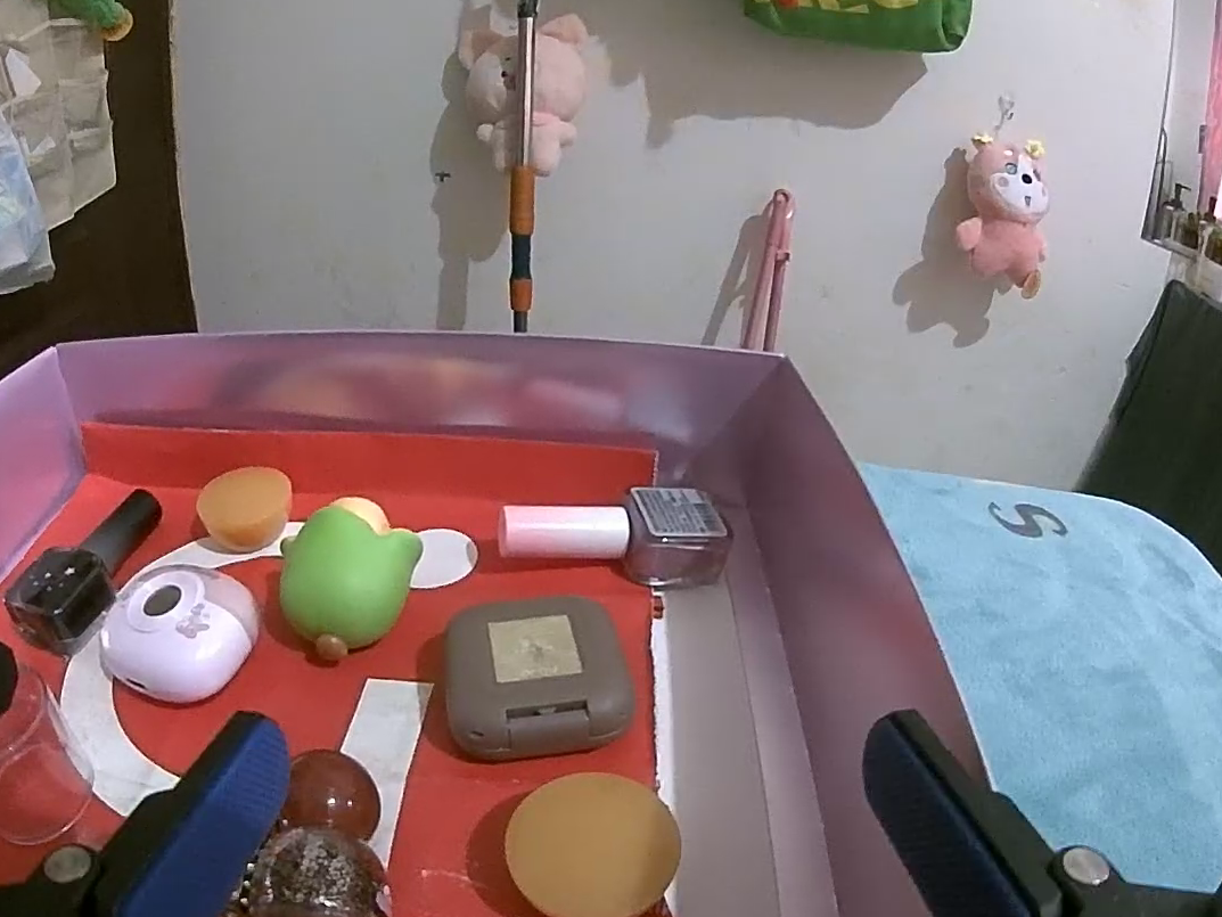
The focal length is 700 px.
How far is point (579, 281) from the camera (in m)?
1.08
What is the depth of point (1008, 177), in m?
0.79
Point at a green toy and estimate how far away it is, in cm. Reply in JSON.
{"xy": [346, 572], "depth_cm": 19.3}
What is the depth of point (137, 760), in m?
0.16
